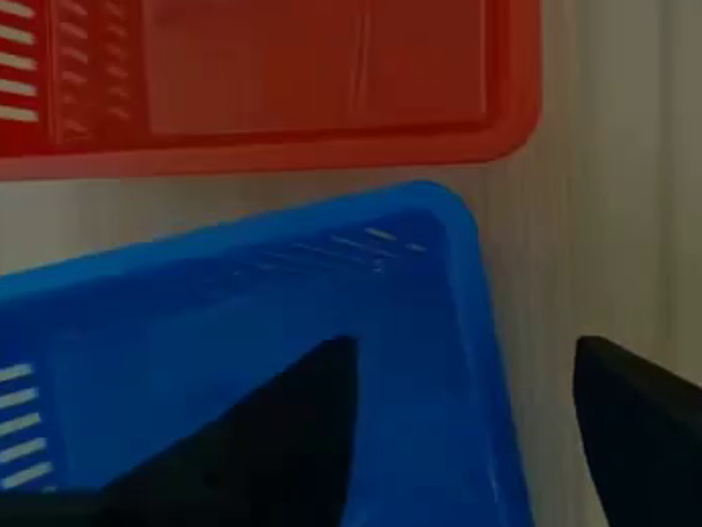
**Question:** Which side would I find the blue basket at x=171, y=373 on relative to my fingers, left or right?
**Answer:** left

**Question:** After a 0.2 m push forward along its pointing axis, is the end effector still shy of the blue basket at x=171, y=373?
**Answer:** no

**Question:** In the gripper frame, how far must I translate up or down so I'm aligned with the blue basket at x=171, y=373?
**Answer:** down: 0.05 m

